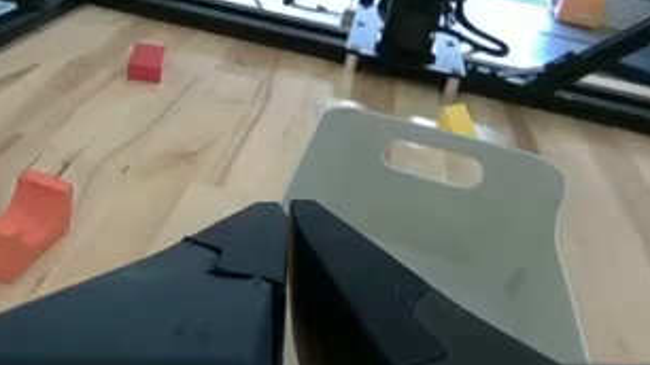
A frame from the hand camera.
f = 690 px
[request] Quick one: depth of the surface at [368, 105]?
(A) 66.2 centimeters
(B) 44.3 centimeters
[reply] A
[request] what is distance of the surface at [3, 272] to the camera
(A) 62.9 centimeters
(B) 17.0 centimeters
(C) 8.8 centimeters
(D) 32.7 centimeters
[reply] D
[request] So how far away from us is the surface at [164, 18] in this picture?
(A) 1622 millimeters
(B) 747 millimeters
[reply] B
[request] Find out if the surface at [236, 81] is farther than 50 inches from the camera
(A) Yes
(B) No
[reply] B
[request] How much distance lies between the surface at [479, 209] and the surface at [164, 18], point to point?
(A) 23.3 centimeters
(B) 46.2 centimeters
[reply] B
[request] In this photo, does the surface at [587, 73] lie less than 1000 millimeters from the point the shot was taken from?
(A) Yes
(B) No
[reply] A
